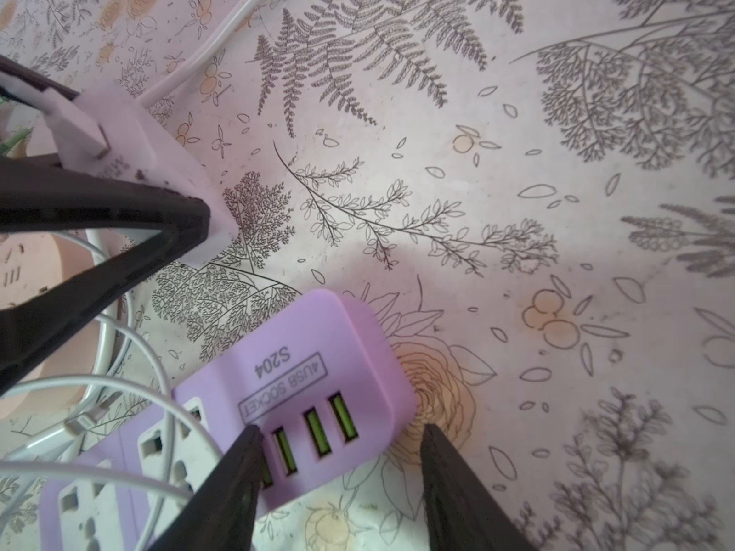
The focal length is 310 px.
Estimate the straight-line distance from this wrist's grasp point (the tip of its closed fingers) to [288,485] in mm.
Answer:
18

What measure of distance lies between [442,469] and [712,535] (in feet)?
0.229

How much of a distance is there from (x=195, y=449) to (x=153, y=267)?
57mm

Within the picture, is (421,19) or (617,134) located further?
(421,19)

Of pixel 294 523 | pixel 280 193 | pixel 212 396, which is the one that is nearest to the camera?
pixel 212 396

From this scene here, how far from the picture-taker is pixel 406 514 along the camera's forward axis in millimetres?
108

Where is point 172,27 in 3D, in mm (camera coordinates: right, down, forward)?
(-136, -162, 201)

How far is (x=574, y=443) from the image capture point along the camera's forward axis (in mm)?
98

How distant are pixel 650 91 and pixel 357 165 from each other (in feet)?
0.330

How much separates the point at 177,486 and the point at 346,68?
0.564 feet

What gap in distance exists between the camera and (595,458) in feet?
0.314

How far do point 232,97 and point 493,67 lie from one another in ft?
0.442

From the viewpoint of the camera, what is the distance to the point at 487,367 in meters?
0.108

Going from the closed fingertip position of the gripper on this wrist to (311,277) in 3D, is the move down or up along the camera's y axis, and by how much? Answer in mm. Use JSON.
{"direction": "up", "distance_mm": 47}

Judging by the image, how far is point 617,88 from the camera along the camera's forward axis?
11.0 cm

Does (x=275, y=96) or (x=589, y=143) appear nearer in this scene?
(x=589, y=143)

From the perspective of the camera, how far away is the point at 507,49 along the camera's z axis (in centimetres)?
12.3

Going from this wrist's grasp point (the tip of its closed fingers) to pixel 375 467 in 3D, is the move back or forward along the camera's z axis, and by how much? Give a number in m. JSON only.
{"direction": "forward", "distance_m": 0.018}

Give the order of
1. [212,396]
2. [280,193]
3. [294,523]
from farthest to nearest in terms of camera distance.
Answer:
[280,193] > [294,523] > [212,396]

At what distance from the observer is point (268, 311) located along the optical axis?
13.7 cm

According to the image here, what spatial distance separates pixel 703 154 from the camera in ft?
0.327

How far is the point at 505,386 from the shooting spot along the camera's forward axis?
0.105 metres

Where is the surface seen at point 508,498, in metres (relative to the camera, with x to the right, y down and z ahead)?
(0.042, 0.064, 0.100)

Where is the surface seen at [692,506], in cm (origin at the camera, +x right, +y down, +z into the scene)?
(8.3, 5.5, 8.8)

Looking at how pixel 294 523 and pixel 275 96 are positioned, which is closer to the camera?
pixel 294 523

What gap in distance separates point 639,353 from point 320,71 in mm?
164

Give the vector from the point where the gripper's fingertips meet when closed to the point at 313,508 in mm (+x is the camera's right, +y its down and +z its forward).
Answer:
(-12, 34, 22)
